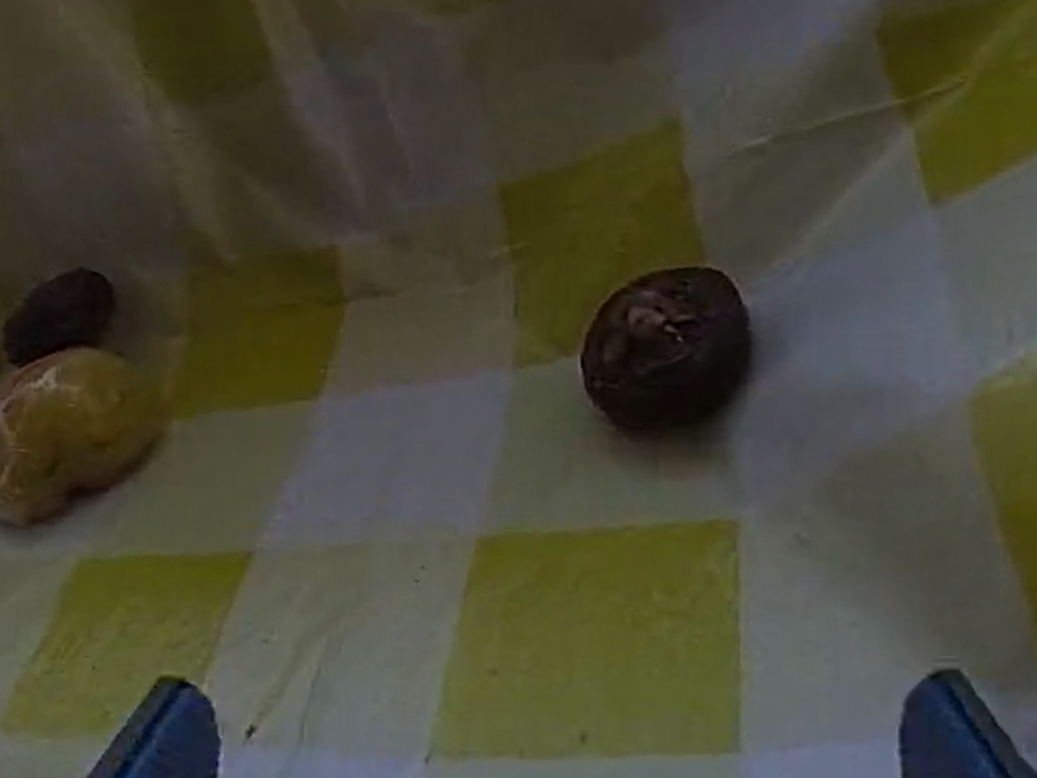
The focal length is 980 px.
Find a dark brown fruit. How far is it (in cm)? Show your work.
Location: (666, 350)
Edge pixels: (581, 363), (750, 335)
Apparent size = √((750 − 581)² + (363 − 335)²) = 171 px
True size ≈ 3.8 cm
Depth = focal length × true size / apparent size = 980 × 3.8 / 171 = 21.8 cm
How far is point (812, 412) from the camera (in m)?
0.200
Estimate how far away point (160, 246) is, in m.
0.299
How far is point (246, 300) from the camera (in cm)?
30.1
